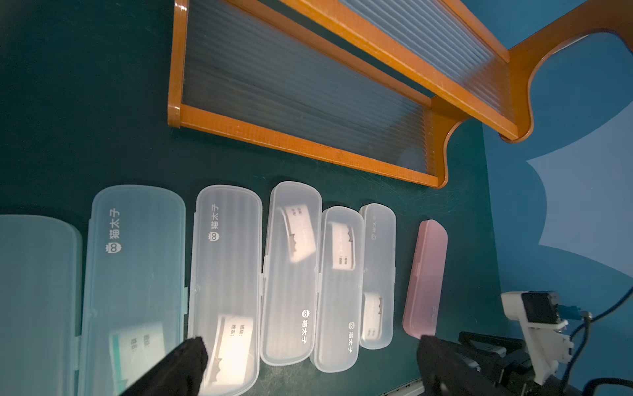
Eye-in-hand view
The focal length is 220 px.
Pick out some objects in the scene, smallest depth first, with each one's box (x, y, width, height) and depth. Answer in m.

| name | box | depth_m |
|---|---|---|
| orange wooden rack | [168, 0, 465, 188] | 0.312 |
| pink pencil case | [403, 220, 45, 118] | 0.405 |

